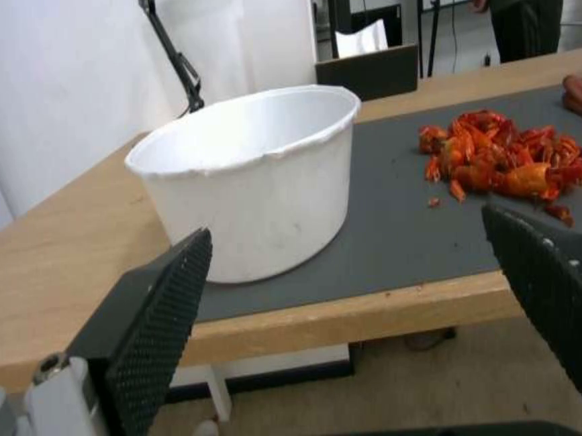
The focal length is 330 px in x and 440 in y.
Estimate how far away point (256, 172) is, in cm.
24.6
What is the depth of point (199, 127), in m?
0.42
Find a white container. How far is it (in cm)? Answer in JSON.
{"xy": [254, 177], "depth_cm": 24.7}
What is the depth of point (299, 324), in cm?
25.3
